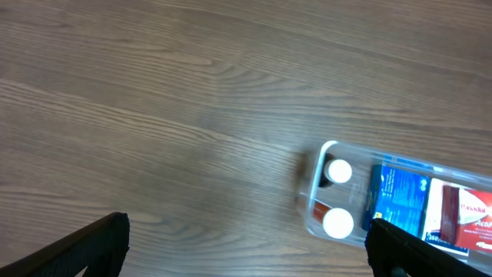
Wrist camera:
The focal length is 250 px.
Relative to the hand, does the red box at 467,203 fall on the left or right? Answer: right
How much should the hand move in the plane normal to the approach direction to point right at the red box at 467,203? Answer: 32.9 centimeters right and 17.7 centimeters down
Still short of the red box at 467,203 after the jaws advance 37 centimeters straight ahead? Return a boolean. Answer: false
